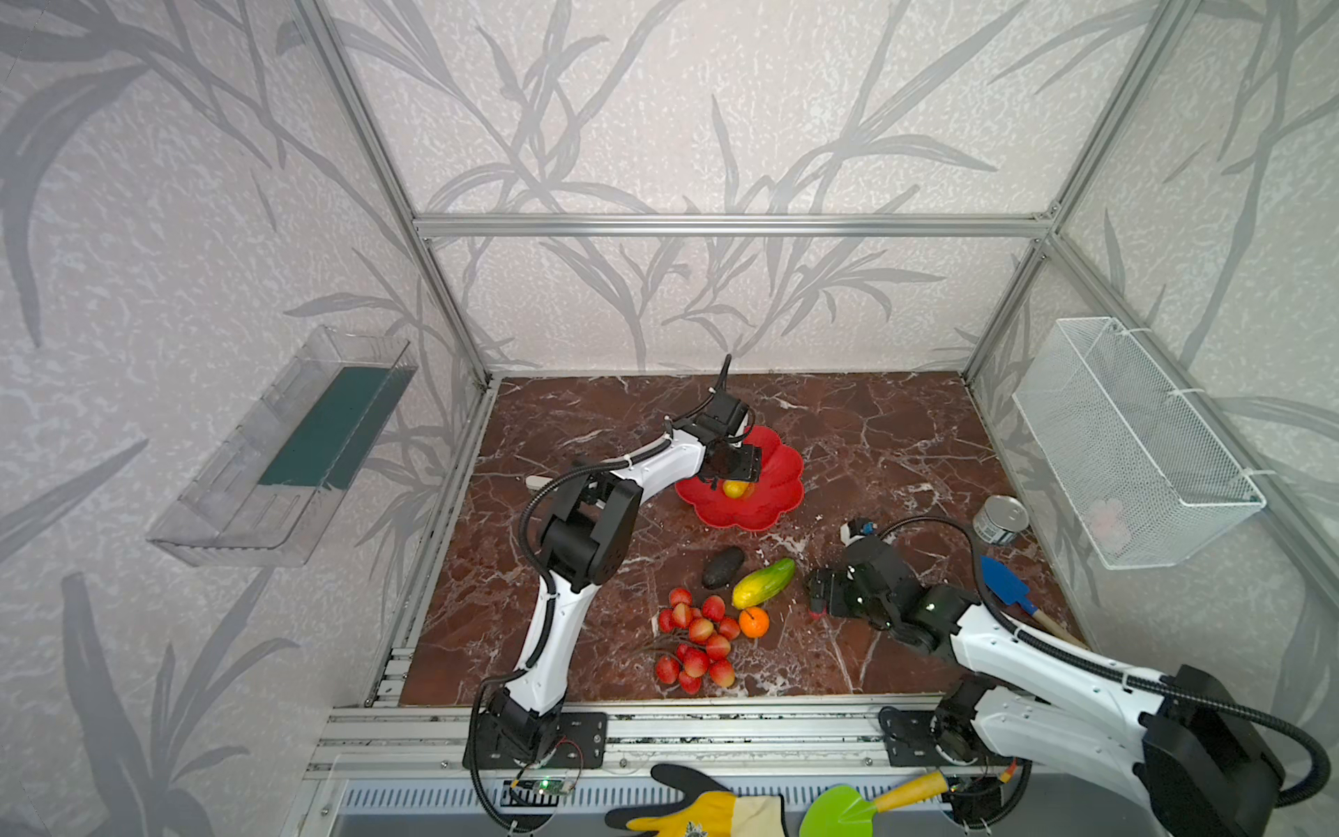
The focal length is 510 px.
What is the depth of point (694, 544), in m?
0.961
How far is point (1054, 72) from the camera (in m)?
0.798
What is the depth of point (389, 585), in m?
0.926
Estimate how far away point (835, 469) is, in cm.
107.5
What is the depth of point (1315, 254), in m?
0.580
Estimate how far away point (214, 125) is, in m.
0.595
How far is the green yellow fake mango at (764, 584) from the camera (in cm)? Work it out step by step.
Edges: (731, 604), (796, 564)
Real size ≈ 13.0 cm
Size in pixels = √((796 - 731)² + (604 - 564)²) = 76 px
Distance from the camera = focal length × real size / size in pixels = 510 × 13.0 / 76 = 87.2 cm
